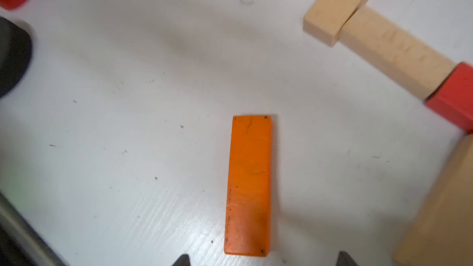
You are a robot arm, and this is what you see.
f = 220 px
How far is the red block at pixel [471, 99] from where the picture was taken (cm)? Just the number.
13.5
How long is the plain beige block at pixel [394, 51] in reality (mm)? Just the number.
76
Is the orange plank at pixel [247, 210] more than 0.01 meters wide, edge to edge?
Yes.
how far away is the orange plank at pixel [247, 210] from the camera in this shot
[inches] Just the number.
5.5
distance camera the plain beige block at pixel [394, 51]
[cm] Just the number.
15.1
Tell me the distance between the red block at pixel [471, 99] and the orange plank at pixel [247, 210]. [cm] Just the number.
15.6
